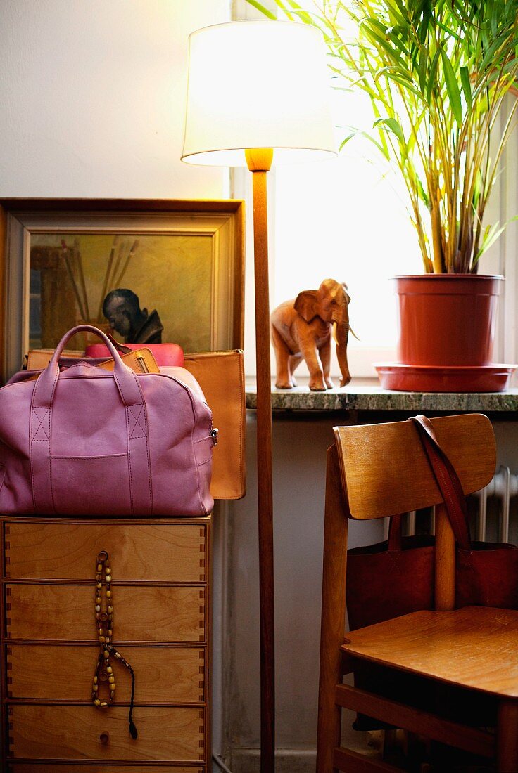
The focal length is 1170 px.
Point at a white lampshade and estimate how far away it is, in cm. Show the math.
Pixel: (257, 93)
Edges: (186, 110), (327, 76)
Size in the image = √((327 - 186)² + (110 - 76)²) = 145 px
Actual size ≈ 29.2 cm
Distance from the camera = focal length × actual size / size in the image = 1170 × 29.2 / 145 = 235.6 cm
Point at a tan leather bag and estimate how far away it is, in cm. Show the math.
Pixel: (224, 416)
Edges: (216, 353), (233, 497)
Size in the image = √((233 - 216)² + (497 - 353)²) = 145 px
Actual size ≈ 32.2 cm
Distance from the camera = focal length × actual size / size in the image = 1170 × 32.2 / 145 = 259.8 cm
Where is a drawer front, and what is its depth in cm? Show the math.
Pixel: (113, 539)
Edges: (6, 549), (204, 553)
Size in the image = √((204 - 6)² + (553 - 549)²) = 198 px
Actual size ≈ 38.8 cm
Distance from the camera = focal length × actual size / size in the image = 1170 × 38.8 / 198 = 229.3 cm
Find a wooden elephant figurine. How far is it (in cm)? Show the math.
Pixel: (311, 334)
Edges: (295, 386), (326, 279)
Size in the image = √((326 - 295)² + (386 - 279)²) = 111 px
Actual size ≈ 25.6 cm
Distance from the camera = focal length × actual size / size in the image = 1170 × 25.6 / 111 = 269.8 cm
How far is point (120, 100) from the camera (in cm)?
272.0
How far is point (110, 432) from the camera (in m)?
2.258
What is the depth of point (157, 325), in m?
2.730
